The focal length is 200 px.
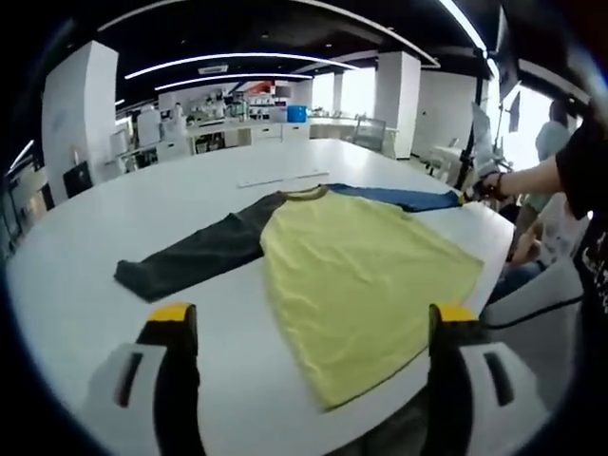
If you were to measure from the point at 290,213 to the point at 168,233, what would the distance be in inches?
10.47

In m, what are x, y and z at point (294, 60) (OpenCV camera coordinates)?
(-0.530, -5.297, 4.947)

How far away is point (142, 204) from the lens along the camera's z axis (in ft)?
1.441

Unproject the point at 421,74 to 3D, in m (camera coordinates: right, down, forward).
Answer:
(3.052, -4.099, 3.772)

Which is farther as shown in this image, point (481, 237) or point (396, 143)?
point (396, 143)

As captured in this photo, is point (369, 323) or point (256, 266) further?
point (256, 266)

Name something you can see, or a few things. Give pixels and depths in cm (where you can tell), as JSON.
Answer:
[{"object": "person", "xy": [579, 180]}, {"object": "white table", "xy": [190, 190], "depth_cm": 51.6}, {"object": "thin pale strip", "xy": [285, 178], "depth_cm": 60.1}]

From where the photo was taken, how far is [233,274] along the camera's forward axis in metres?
0.272

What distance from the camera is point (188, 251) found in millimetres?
296

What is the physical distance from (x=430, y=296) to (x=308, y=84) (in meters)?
7.912

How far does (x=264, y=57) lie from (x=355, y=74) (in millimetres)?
2872

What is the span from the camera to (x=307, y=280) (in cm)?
26.7

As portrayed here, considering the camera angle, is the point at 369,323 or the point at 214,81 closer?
the point at 369,323

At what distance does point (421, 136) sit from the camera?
4.530 m

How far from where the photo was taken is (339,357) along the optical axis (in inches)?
6.91

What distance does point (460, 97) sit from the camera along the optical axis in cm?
313.1

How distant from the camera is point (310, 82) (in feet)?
20.048

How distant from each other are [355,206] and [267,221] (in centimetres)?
20.2
